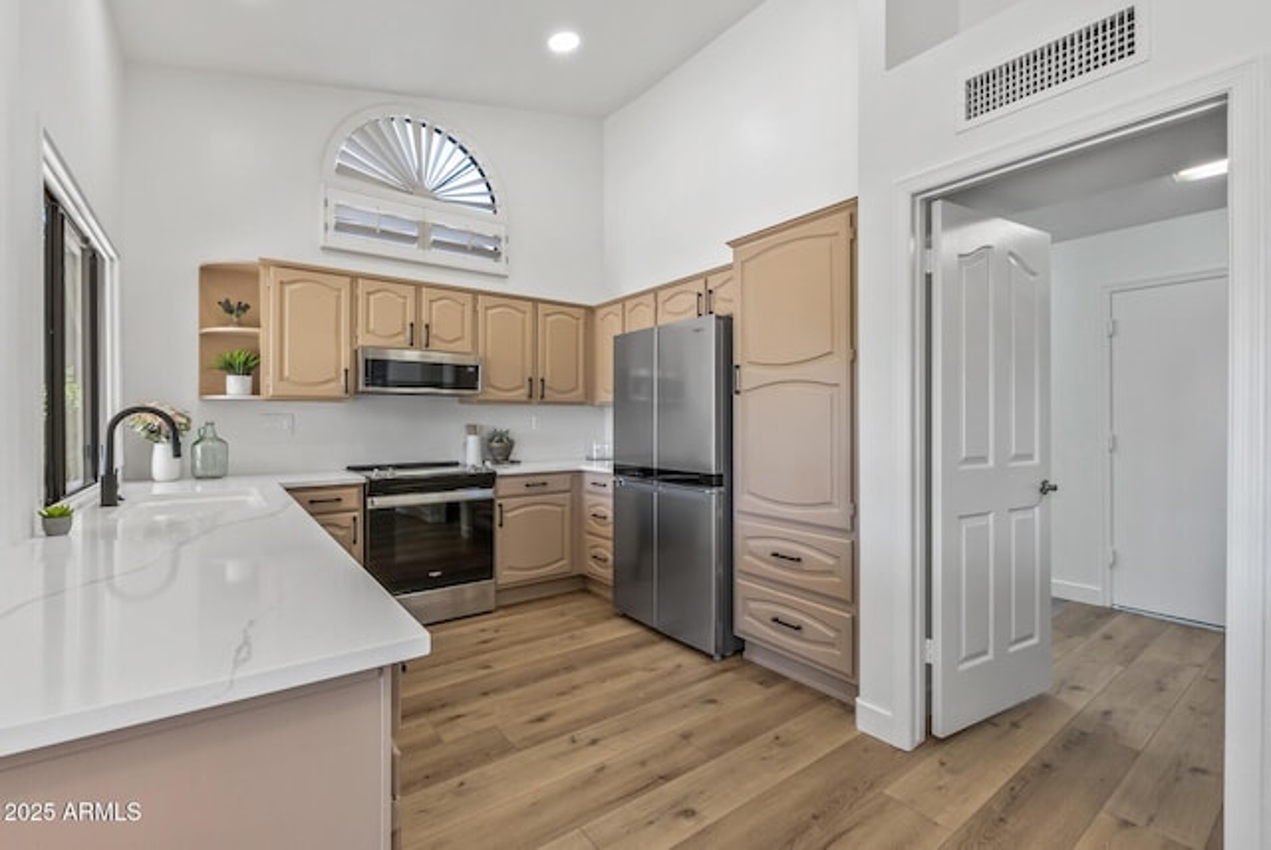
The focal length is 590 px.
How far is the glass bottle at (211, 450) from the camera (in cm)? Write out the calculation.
Opposite edges: (210, 421), (210, 479)
Actual span: about 31.5 cm
Span in pixels = 479 - 421 = 58 px
Depth = focal length * actual span / span in pixels = 590 * 31.5 / 58 = 320.4 cm
